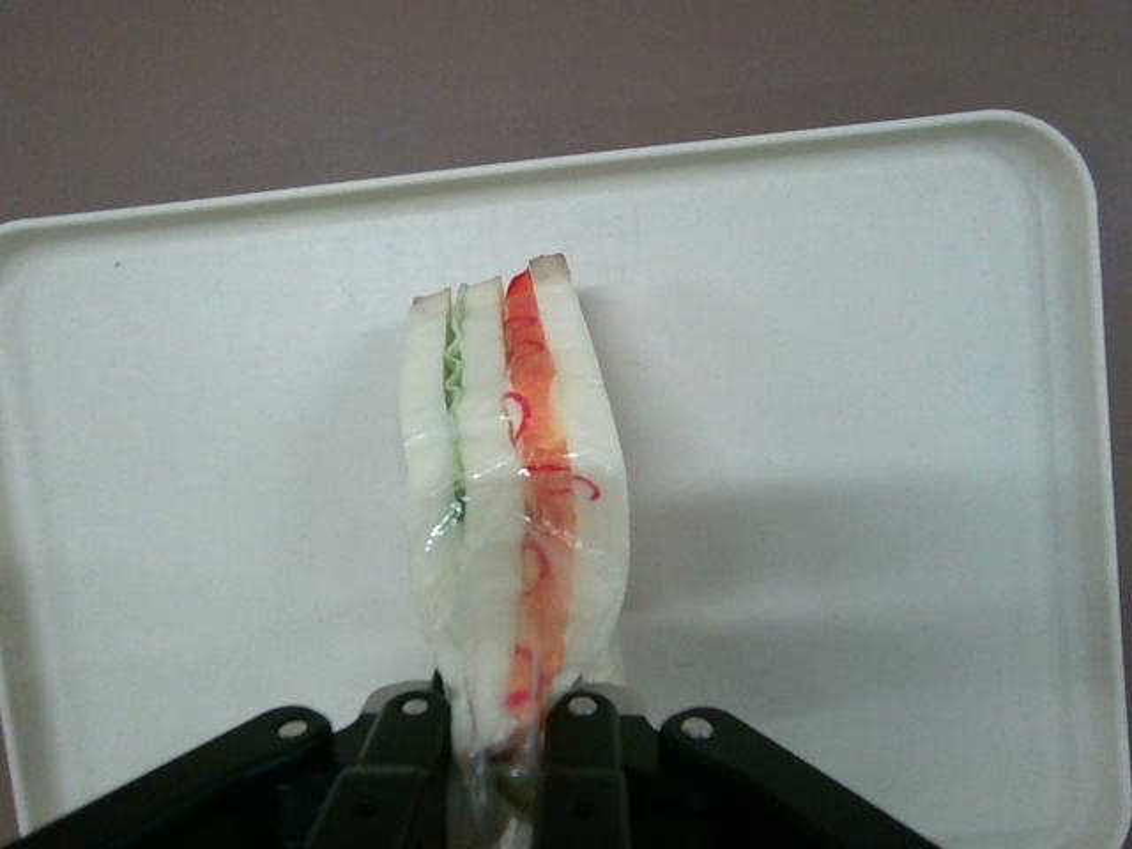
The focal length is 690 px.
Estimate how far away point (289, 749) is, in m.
0.104
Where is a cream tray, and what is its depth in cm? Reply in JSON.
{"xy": [849, 444], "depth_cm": 23.5}
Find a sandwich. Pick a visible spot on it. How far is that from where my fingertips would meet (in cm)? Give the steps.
Where the fingertips would meet: pixel (519, 653), depth ≈ 16.3 cm
Sandwich: pixel (510, 513), depth ≈ 14.2 cm
Ahead = object depth - fingertip depth = 14.2 - 16.3 = -2.1 cm
Right of the fingertips ≈ 0.0 cm
Down from the fingertips ≈ -3.6 cm
Total distance = √(ahead² + right² + down²) = √((-2.1)² + 0.0² + (-3.6)²) = 4.2 cm
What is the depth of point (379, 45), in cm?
23.1
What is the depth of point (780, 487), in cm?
23.6
